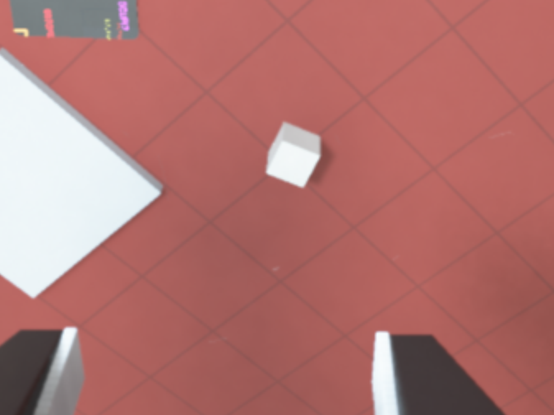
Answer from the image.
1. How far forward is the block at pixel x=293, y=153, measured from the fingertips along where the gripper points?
0.220 m
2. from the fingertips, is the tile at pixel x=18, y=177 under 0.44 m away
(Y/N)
Y
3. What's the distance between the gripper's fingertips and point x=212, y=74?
0.250 m
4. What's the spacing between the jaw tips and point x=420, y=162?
0.270 m
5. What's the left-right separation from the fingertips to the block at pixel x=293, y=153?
right: 0.006 m
